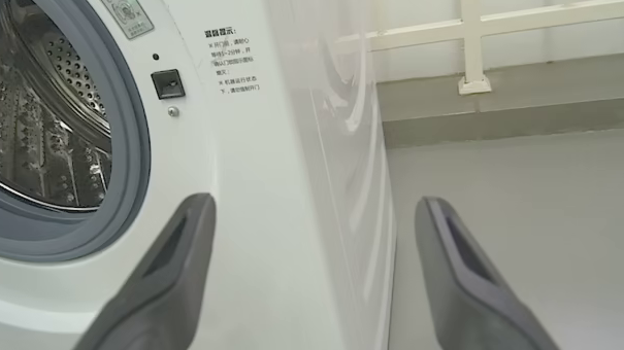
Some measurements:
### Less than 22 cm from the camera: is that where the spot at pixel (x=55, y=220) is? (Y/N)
N

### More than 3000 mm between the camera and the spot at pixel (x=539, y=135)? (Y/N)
N

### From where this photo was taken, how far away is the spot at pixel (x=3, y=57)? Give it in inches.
25.6 in, roughly.

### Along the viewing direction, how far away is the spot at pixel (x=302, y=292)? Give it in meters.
Around 0.427 m.

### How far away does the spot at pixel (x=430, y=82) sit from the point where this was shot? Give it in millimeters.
Looks like 1234 mm.

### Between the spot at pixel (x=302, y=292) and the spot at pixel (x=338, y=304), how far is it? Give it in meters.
Just about 0.032 m.

